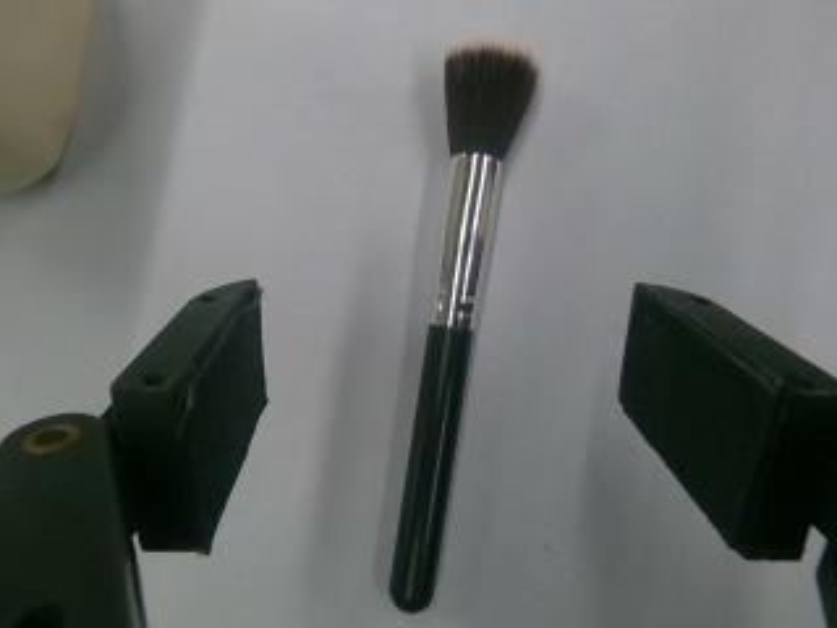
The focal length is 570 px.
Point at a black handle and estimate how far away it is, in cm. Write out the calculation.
Location: (445, 341)
Edges: (410, 466), (451, 473)
Size in the image = sqrt((451 - 410)**2 + (473 - 466)**2) = 42 px
Actual size ~ 1.1 cm
Distance from the camera = focal length * actual size / size in the image = 570 * 1.1 / 42 = 14.9 cm
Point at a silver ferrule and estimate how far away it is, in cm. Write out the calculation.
Location: (477, 168)
Edges: (457, 329), (478, 155)
Size in the image = sqrt((478 - 457)**2 + (329 - 155)**2) = 175 px
Actual size ~ 4.7 cm
Distance from the camera = focal length * actual size / size in the image = 570 * 4.7 / 175 = 15.3 cm
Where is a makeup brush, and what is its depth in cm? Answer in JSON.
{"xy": [490, 66], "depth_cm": 14.8}
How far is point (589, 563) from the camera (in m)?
0.156
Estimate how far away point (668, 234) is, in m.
0.162
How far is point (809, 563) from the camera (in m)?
0.155
